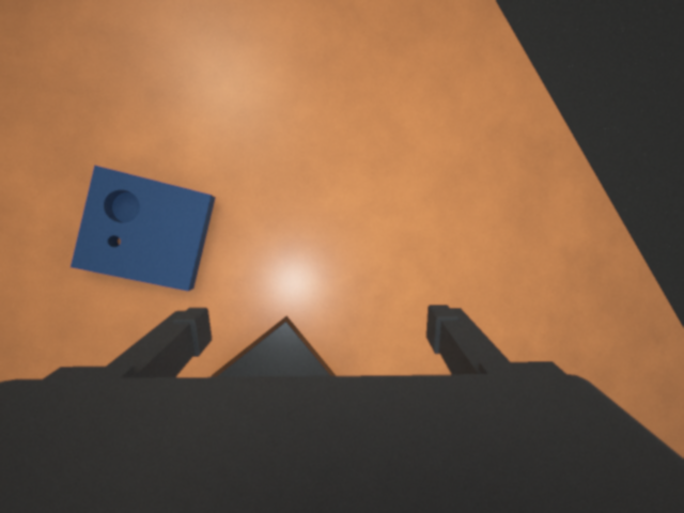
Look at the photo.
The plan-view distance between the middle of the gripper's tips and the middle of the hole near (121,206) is 7 inches.
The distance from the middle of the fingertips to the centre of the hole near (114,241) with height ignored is 7 inches.
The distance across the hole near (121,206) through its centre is 1 inch.
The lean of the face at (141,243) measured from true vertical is 90°.
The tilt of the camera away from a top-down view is 9°.
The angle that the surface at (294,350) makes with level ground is 0°.
